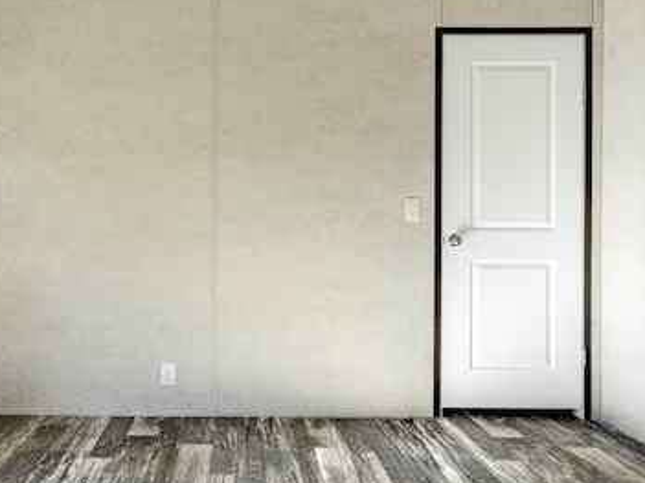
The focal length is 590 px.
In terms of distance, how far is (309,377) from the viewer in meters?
3.40

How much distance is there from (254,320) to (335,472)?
965 millimetres

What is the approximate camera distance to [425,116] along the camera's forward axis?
344 cm

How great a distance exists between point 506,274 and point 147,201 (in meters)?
2.08

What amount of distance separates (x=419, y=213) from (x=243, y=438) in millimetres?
1557

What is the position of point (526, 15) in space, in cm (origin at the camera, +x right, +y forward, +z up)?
(113, 351, 128)

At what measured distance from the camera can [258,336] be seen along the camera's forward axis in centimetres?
335

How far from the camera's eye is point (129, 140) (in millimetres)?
3197

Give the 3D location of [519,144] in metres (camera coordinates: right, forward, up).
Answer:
(1.09, 3.54, 0.56)

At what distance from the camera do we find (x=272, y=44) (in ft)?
10.8

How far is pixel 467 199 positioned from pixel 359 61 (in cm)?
99

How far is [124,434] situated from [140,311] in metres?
0.66

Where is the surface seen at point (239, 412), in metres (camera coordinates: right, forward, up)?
(-0.48, 3.34, -0.96)

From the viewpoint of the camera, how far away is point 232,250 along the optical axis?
3.31m

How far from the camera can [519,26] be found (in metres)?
3.51

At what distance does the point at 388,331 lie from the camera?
3.46 meters

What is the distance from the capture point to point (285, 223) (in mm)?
3344

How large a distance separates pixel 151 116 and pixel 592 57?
2.51 m
